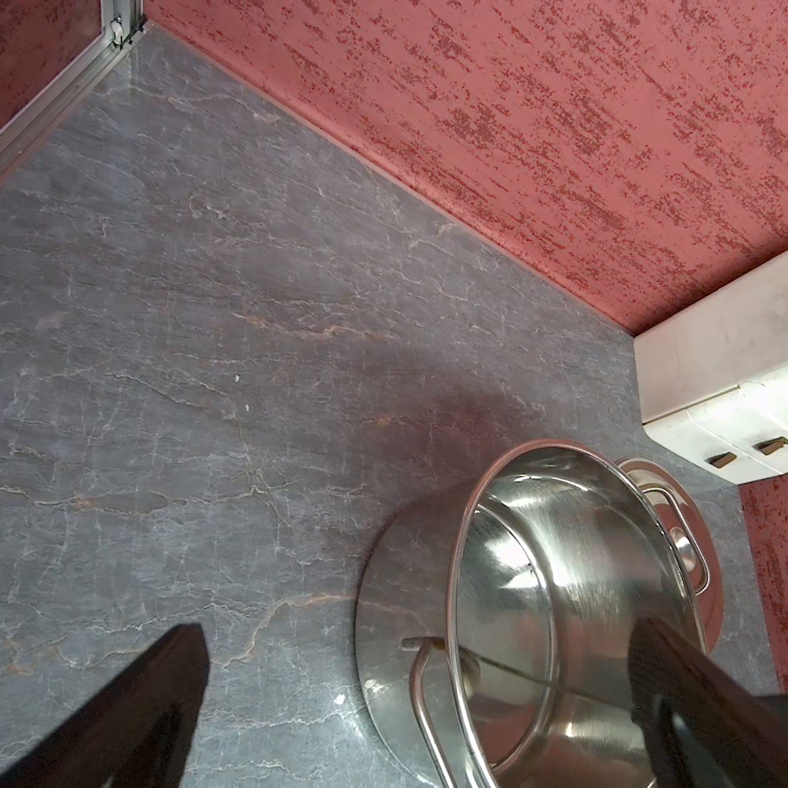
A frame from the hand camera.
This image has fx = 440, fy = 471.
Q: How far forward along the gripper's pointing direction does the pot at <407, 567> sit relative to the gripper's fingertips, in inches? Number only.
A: 7.4
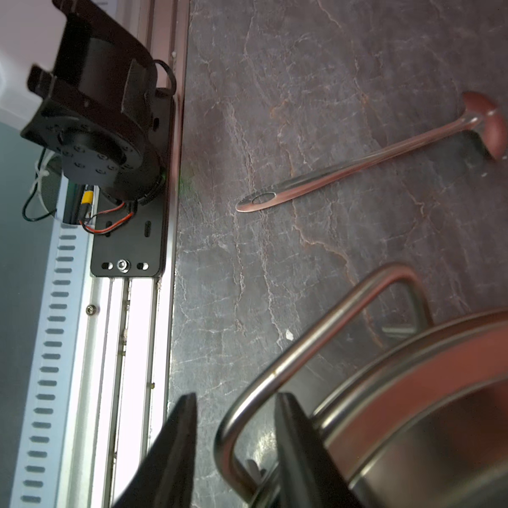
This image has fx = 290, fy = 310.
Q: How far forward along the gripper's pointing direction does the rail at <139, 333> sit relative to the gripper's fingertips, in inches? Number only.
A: 5.8
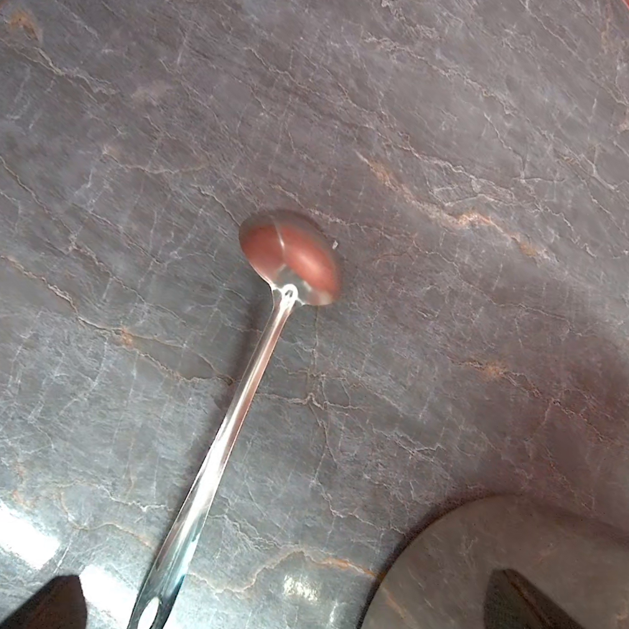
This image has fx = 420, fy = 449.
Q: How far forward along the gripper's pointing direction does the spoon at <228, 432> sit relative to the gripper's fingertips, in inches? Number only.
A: 5.5
